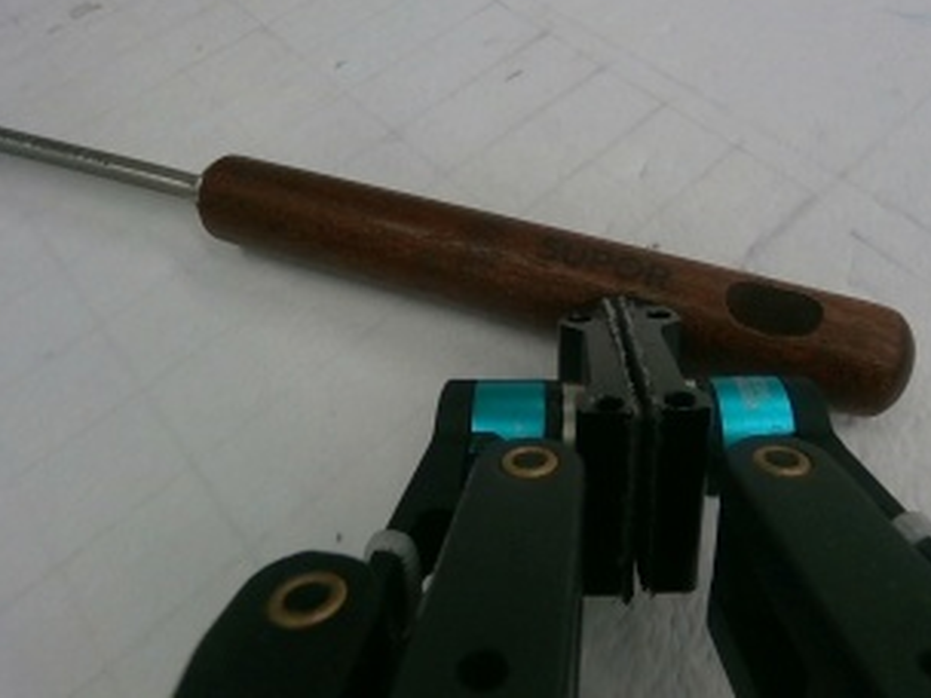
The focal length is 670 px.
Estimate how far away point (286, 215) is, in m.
0.123
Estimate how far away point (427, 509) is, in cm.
7.1
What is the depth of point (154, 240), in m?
0.138
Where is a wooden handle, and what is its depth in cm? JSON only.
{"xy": [509, 261], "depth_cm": 10.0}
